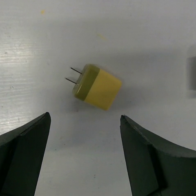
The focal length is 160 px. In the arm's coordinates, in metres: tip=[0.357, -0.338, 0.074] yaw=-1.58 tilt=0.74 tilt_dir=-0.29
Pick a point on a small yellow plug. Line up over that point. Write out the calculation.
Small yellow plug: at (98, 87)
Spot straight below the gripper: (75, 105)
Offset right in the image ≈ 0.022 m
Offset up in the image ≈ 0.025 m
Image right, in the arm's axes = (cos(yaw), sin(yaw)) = (cos(-1.58), sin(-1.58)) = (-0.009, -1.000)
Image up, in the arm's axes = (-sin(yaw), cos(yaw)) = (1.000, -0.009)
Move = offset right × image right + offset up × image up = 0.022 × (-0.009, -1.000) + 0.025 × (1.000, -0.009) = (0.025, -0.022) m
Goal = tip + move = (0.357, -0.338) + (0.025, -0.022) = (0.382, -0.360) m
Distance to move = √(0.025² + (-0.022)²) = 0.033 m
Lined up before the move (within 0.02 m)? 0.033 ≥ 0.02, so no
